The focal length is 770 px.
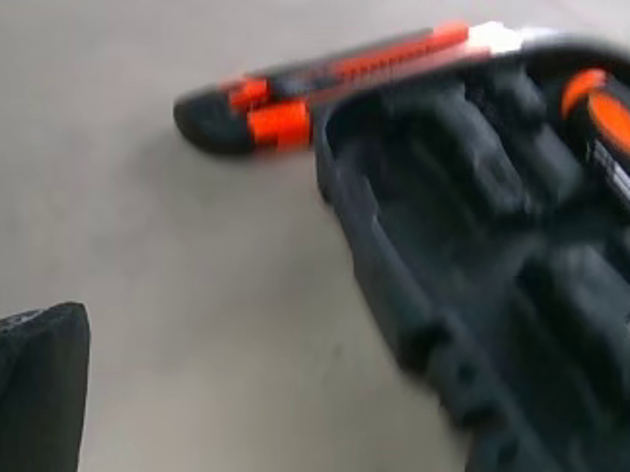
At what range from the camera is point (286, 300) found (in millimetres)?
248

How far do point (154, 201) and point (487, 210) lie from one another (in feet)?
0.381

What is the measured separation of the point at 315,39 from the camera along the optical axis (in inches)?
13.34

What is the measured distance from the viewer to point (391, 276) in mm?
229

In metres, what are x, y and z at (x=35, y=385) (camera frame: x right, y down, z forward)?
(-0.029, 0.016, 0.079)

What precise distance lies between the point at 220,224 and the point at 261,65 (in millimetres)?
91

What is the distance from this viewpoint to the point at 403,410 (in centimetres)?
22.3

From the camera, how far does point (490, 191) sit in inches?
10.11

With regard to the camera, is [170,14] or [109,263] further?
[170,14]

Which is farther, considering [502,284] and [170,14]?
[170,14]

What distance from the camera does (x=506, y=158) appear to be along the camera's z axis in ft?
0.877

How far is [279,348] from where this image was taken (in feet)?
0.773

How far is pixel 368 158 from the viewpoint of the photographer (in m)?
0.271

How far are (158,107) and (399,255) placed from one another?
0.126 m

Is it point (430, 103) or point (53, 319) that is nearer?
point (53, 319)

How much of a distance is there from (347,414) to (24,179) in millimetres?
150

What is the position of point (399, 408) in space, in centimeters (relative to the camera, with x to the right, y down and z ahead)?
(2.4, 5.0, 22.4)

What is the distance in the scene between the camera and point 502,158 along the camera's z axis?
264mm

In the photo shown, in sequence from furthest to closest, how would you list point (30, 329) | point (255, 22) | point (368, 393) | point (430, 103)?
point (255, 22), point (430, 103), point (368, 393), point (30, 329)

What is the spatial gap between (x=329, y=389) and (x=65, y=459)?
0.473 feet

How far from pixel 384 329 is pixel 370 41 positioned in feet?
0.508

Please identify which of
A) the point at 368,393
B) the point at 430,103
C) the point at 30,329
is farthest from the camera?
the point at 430,103

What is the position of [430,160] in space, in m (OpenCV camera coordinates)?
(0.041, -0.027, 0.275)
